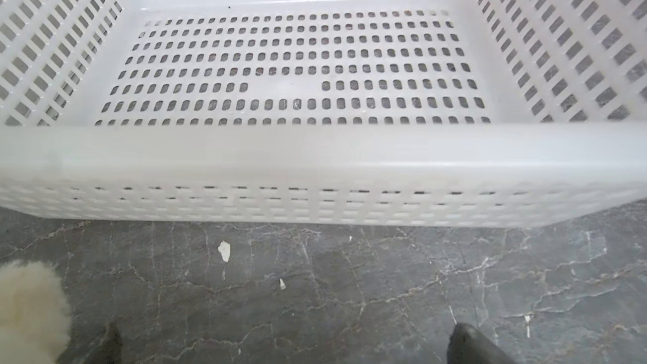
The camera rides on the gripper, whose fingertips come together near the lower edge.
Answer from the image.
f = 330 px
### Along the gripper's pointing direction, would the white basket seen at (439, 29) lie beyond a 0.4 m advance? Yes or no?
no

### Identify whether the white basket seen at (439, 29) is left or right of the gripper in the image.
right

